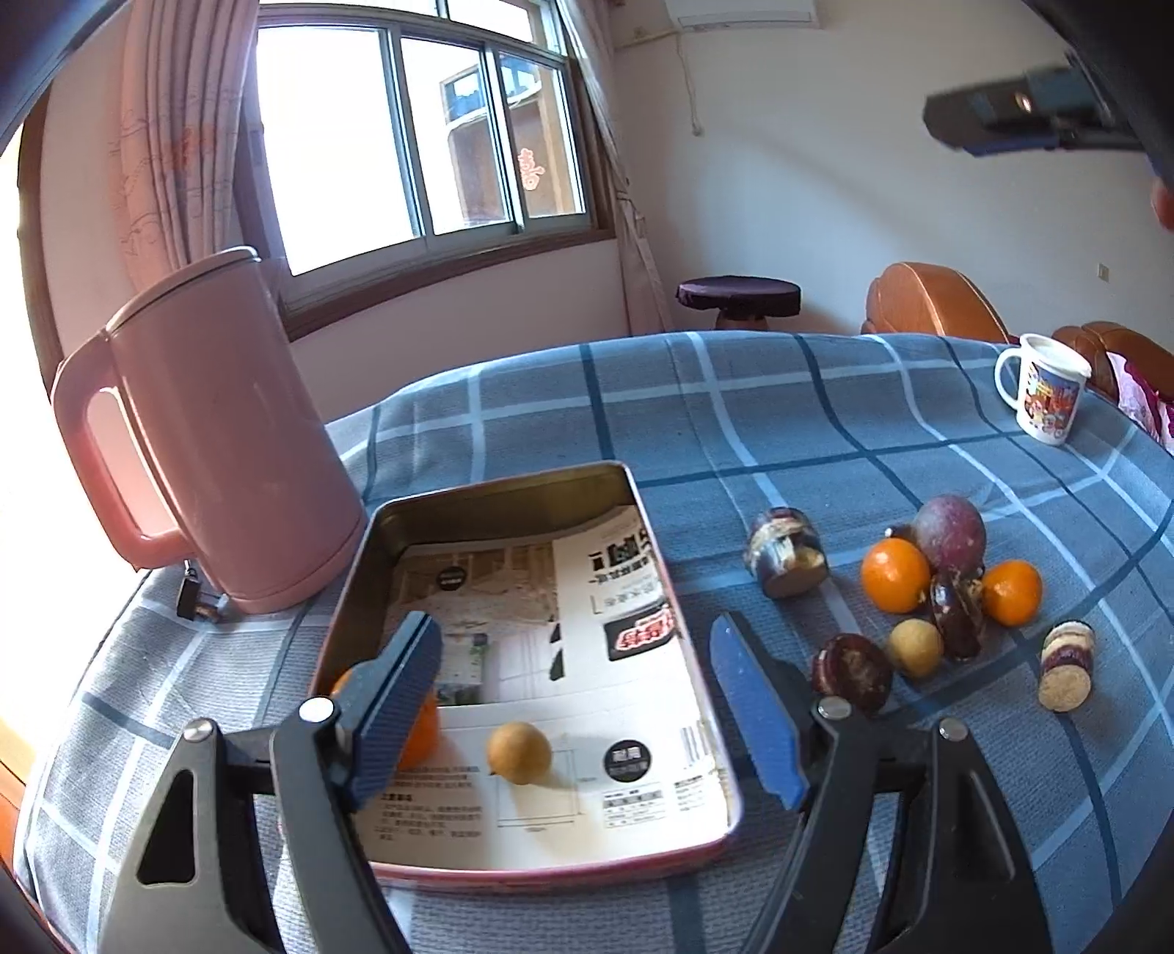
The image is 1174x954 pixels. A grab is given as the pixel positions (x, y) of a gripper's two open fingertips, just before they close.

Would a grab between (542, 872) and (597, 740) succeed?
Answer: No

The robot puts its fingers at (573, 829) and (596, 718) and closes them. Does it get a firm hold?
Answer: No

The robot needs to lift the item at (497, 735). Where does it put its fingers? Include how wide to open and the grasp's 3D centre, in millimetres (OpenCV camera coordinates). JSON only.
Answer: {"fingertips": [[475, 790], [575, 735]], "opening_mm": 46, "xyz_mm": [-19, 103, 155]}

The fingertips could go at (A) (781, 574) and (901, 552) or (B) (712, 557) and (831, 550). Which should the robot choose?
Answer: B

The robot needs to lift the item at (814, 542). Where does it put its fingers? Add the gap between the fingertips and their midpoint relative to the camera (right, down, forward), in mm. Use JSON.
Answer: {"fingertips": [[732, 531], [843, 605]], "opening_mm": 80, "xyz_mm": [112, 34, 218]}

